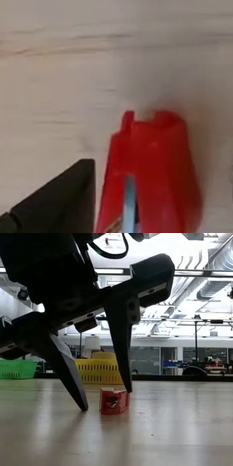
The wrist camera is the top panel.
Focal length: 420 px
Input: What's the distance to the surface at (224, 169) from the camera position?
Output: 0.107 m
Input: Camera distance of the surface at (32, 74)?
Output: 0.128 m
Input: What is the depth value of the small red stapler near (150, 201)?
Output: 0.099 m
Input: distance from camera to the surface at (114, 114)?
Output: 0.118 m
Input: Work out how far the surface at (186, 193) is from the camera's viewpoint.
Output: 0.104 m
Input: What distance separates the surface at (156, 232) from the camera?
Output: 0.101 m
